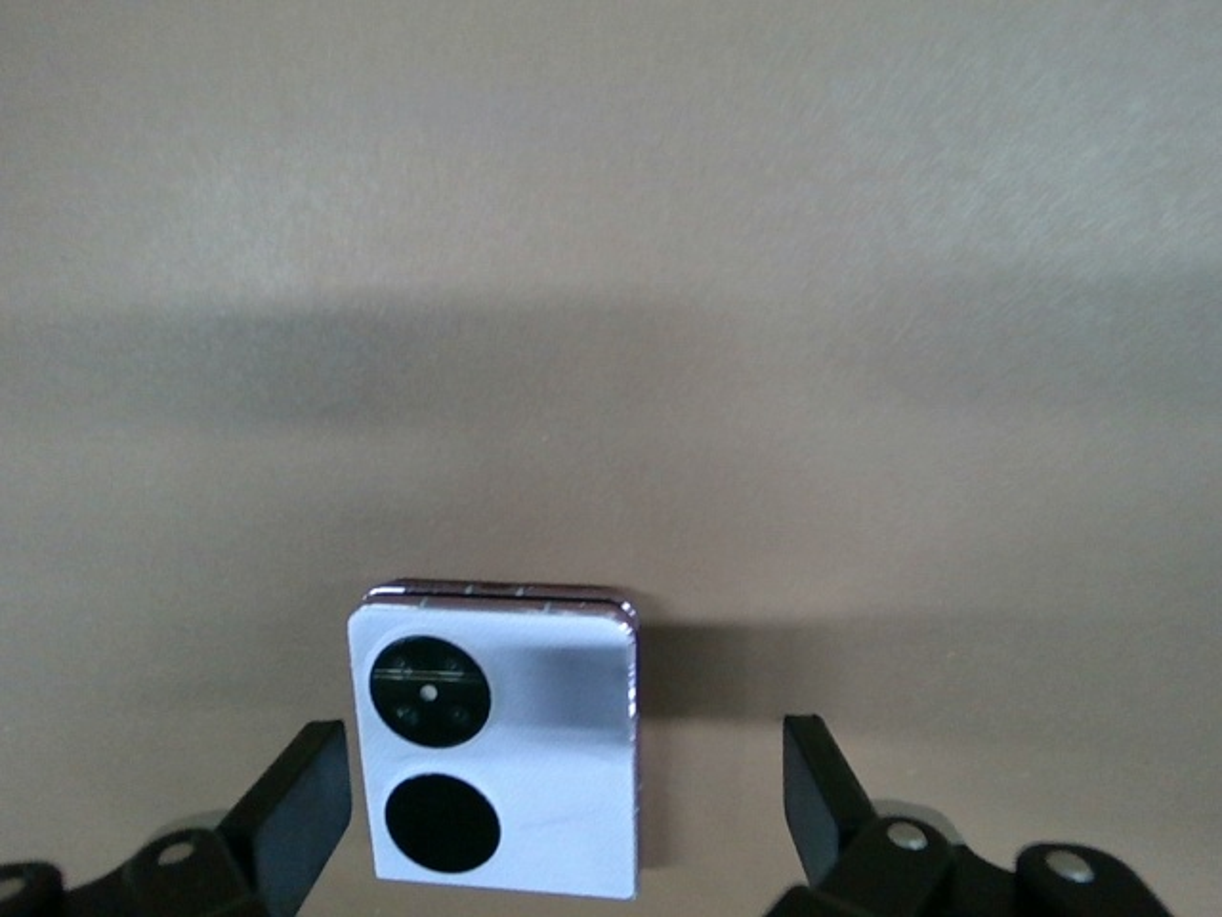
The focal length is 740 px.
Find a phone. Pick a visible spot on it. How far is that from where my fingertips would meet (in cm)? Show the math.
Where the fingertips would meet: at (566, 730), depth: about 16.4 cm
Phone: at (493, 688), depth: about 18.5 cm
Forward = object depth - fingertip depth = 18.5 - 16.4 = 2.1 cm
Right of the fingertips: about -2.0 cm
Down from the fingertips: about -0.3 cm
Distance = sqrt(forward^2 + right^2 + down^2) = sqrt(2.1^2 + (-2.0)^2 + (-0.3)^2) = 2.9 cm
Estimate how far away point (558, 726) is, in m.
0.185
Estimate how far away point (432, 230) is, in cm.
17.4
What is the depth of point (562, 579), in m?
0.192
